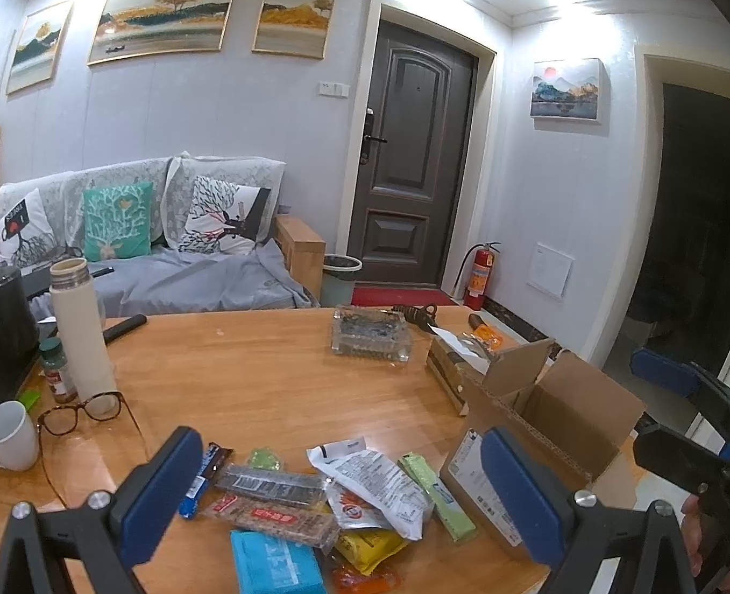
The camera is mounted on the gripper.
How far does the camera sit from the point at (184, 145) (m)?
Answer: 1.438 metres
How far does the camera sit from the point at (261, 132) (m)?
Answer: 1.583 metres
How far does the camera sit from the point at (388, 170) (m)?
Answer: 2.169 metres
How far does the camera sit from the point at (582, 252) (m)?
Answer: 1.616 metres
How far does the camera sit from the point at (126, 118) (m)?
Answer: 1.235 metres
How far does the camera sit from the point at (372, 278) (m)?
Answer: 2.451 metres
